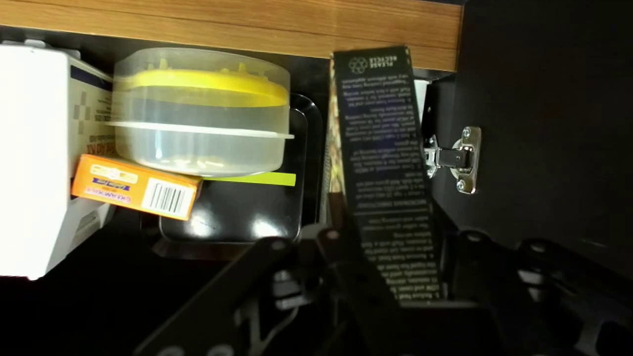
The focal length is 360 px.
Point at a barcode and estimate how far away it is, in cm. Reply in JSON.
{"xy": [170, 198], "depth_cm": 34.8}
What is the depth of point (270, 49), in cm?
30.2
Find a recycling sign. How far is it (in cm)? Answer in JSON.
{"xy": [357, 65], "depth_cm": 15.2}
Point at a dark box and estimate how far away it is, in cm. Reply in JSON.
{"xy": [388, 163], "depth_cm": 14.1}
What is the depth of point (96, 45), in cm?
31.7
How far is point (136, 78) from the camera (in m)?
0.325
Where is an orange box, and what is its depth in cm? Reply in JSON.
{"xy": [136, 187], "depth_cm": 33.9}
